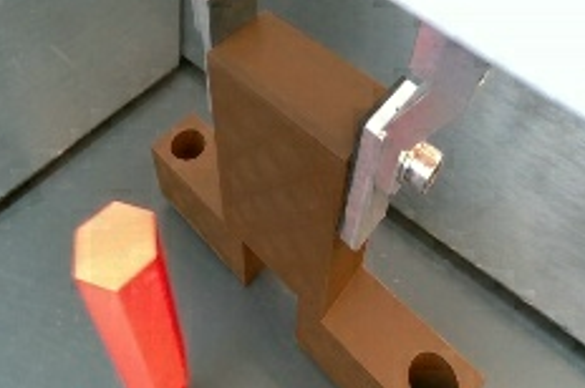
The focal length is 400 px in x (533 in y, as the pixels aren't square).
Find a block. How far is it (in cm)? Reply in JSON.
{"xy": [122, 278], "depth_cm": 9.6}
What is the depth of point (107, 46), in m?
0.275
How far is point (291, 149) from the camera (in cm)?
14.0
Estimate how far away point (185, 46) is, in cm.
31.6
